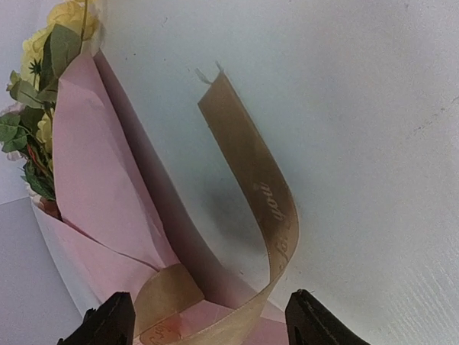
Which side edge of the image, left or right, would the paper @ (101,181) reach first if pushed sideways along the shortest route out?
=> left
Cropping away the half of the image without the part of the paper @ (101,181), which half would be kept, left or right?
=> left
